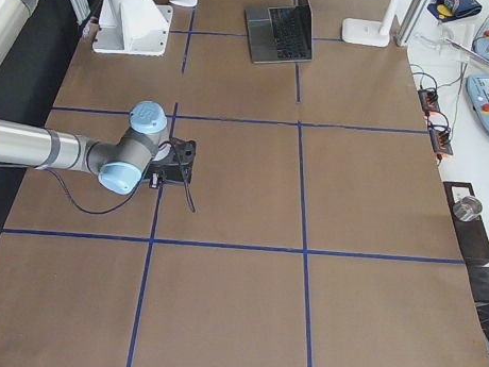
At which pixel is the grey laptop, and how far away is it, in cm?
(276, 34), 146.6 cm
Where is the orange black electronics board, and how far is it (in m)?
(440, 136), 1.286 m
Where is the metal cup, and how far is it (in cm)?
(469, 207), 108.9 cm
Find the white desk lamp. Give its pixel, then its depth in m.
(365, 32), 1.449 m
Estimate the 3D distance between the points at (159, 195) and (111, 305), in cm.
30.0
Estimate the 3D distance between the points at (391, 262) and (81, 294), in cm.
77.1
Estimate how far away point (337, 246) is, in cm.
101.3
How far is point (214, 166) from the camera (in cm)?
114.7
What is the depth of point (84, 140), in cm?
84.6
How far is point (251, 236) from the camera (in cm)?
103.0
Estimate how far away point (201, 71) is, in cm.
136.4
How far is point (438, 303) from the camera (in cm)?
93.3
